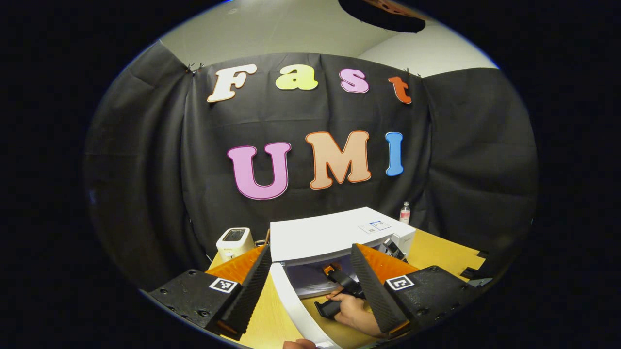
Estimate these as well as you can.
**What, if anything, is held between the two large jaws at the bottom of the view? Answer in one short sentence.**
The two large jaws are apart and do not appear to be gripping anything.

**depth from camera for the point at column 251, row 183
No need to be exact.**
697 millimetres

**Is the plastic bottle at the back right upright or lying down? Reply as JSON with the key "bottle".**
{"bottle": "upright"}

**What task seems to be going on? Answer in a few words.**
Handling a black device at a white appliance

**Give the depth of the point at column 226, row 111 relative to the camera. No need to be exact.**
639 millimetres

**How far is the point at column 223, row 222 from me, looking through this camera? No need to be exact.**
689 millimetres

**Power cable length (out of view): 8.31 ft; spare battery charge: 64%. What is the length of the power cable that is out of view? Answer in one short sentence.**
The power cable is 8.31 ft long.

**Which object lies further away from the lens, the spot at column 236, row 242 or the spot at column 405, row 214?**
The spot at column 405, row 214

